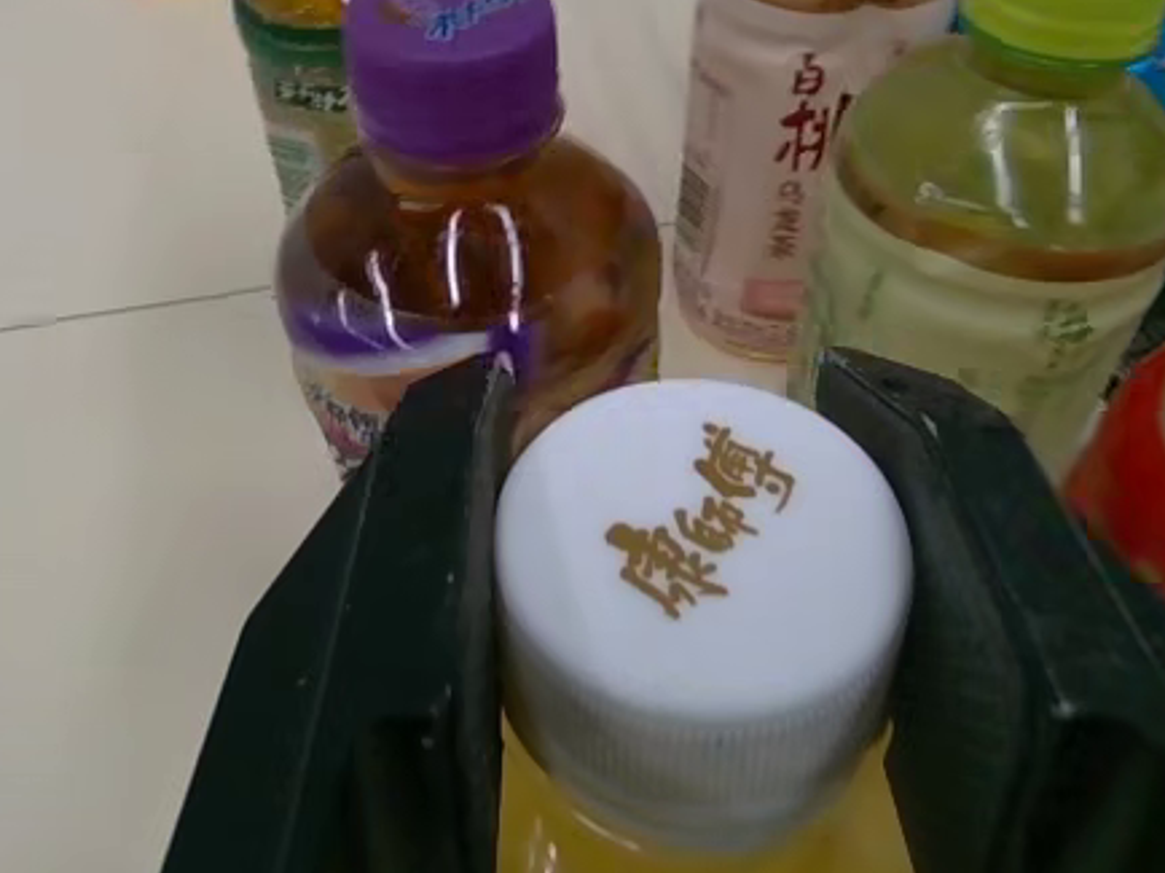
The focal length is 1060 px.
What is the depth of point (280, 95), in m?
0.234
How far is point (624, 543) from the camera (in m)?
0.077
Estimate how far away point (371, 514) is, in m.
0.071
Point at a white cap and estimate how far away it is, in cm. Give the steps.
Pixel: (707, 552)
Endpoints: (704, 382), (704, 847)
Size in the image = 847 - 382 = 465 px
True size ≈ 3.4 cm
Depth = focal length × true size / size in the image = 1060 × 3.4 / 465 = 7.8 cm
